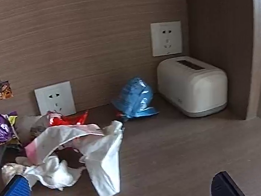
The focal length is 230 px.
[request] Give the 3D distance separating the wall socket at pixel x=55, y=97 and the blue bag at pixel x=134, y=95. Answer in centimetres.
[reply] Roughly 19.1 centimetres.
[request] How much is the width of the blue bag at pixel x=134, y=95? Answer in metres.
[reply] Around 0.089 metres across.
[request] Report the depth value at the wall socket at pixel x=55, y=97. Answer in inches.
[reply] The wall socket at pixel x=55, y=97 sits about 20.6 inches away.
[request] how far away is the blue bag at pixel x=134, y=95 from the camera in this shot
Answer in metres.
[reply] It's 0.463 metres away.
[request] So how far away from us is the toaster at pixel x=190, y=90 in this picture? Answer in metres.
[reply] Depth: 0.439 metres.
